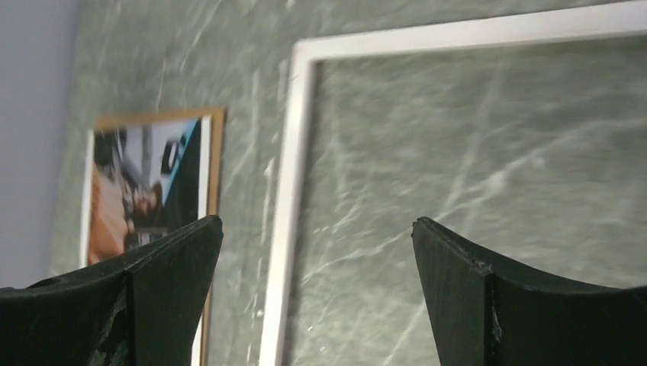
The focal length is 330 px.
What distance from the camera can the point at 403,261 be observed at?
11.81 inches

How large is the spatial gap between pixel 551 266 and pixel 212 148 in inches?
14.83

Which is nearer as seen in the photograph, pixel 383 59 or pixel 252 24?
pixel 383 59

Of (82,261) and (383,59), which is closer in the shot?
(383,59)

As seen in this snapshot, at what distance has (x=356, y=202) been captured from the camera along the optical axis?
0.326m

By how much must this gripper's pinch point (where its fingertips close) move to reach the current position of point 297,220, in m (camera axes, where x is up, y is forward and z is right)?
(-0.024, 0.208, -0.028)

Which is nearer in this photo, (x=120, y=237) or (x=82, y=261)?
(x=120, y=237)

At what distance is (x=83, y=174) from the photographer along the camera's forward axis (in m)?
0.581

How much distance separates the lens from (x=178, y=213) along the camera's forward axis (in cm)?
44.4

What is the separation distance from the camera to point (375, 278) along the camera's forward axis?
31.2cm

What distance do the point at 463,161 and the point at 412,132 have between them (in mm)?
52

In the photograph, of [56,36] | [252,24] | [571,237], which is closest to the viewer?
[571,237]

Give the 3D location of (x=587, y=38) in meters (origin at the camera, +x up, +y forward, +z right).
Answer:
(0.106, 0.243, 0.191)

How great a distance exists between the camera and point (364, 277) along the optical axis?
1.041 ft

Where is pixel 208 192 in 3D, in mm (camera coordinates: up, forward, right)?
(-14, 421, -154)

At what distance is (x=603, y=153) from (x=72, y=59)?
2.682 feet

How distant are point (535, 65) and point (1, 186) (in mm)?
794

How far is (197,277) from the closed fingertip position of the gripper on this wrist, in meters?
0.053

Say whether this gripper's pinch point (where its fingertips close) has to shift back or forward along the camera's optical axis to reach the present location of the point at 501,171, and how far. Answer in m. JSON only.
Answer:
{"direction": "forward", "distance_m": 0.117}

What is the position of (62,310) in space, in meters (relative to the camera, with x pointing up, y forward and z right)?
(-0.024, 0.061, -0.050)

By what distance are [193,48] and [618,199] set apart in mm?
494

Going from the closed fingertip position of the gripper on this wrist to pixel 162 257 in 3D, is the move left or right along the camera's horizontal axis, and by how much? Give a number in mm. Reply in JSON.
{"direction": "left", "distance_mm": 44}

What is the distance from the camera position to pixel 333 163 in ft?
1.117

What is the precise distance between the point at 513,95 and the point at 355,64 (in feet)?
0.486

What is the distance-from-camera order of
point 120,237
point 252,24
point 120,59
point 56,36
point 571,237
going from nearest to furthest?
point 571,237
point 252,24
point 120,237
point 120,59
point 56,36

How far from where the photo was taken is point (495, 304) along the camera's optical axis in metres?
0.076

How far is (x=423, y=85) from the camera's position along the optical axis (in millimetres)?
300
